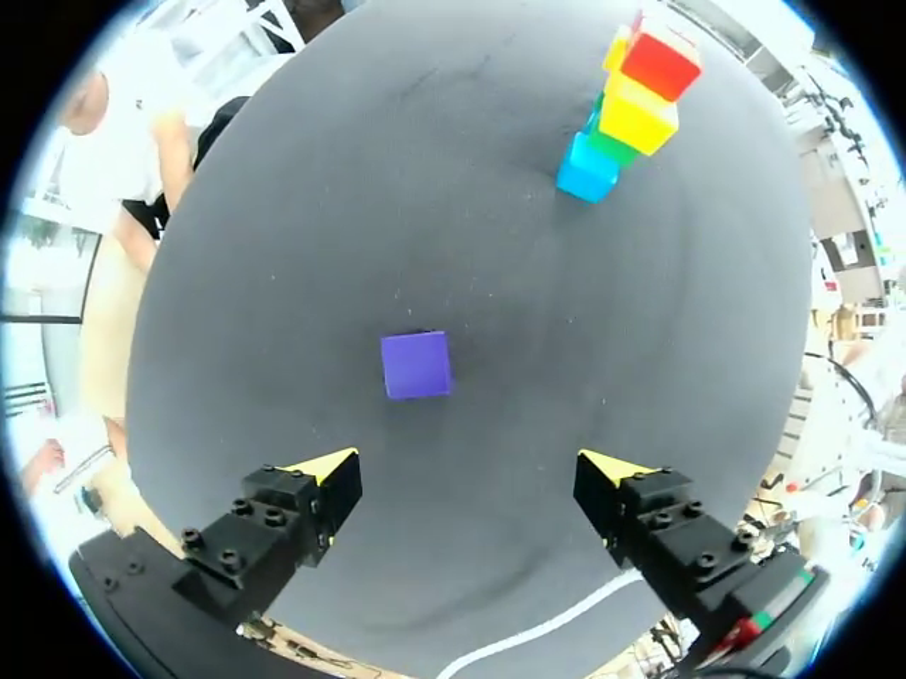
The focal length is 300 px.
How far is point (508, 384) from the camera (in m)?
0.170
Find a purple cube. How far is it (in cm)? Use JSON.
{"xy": [416, 365], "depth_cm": 14.0}
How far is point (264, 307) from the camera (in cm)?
16.5
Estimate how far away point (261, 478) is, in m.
0.066
